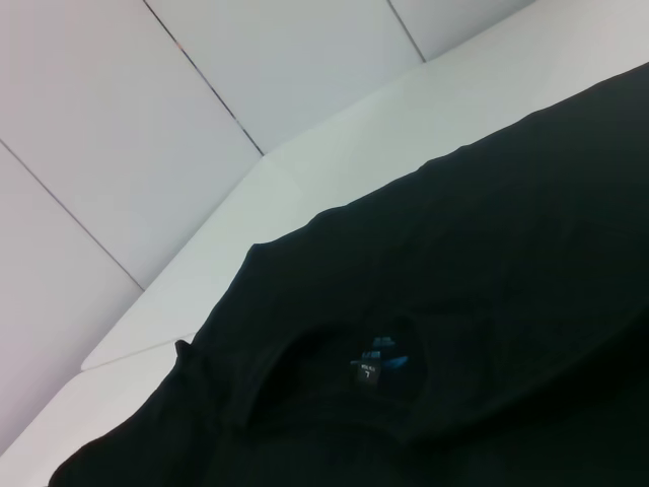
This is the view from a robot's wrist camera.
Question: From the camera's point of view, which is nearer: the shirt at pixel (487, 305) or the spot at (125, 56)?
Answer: The shirt at pixel (487, 305) is nearer the lens.

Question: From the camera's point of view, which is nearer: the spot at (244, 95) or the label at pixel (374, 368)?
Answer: The label at pixel (374, 368) is nearer the lens.

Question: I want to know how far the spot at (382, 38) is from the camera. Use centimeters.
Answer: The spot at (382, 38) sits about 101 cm away.

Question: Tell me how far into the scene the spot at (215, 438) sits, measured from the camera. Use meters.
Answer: Around 0.45 m.

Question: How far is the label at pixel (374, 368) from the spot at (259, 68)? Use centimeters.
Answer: It's about 87 cm.

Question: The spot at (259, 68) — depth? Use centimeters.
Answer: I'd say 114 cm.

